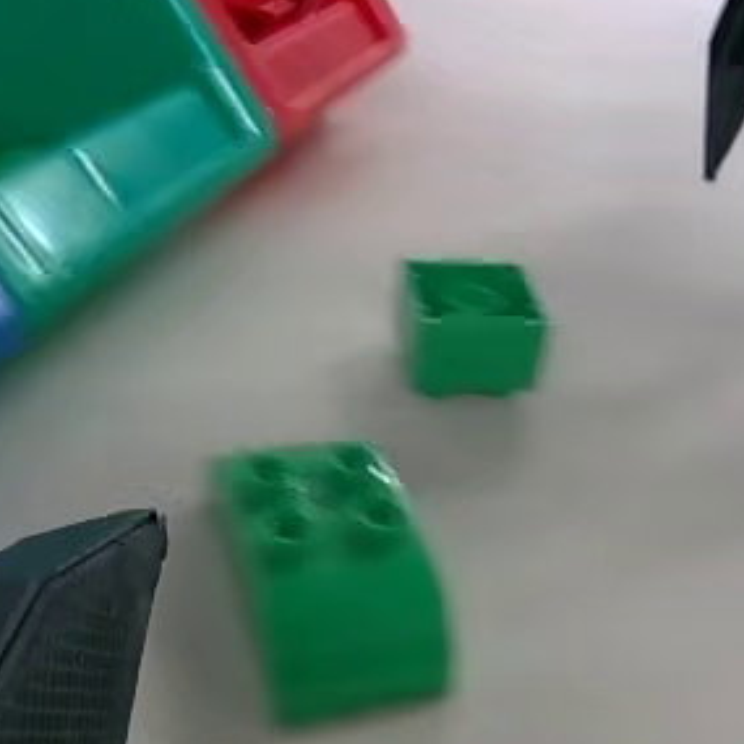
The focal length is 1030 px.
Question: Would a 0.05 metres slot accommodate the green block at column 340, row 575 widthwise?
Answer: Yes.

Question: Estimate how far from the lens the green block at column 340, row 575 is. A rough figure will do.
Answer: It's about 0.16 metres away.

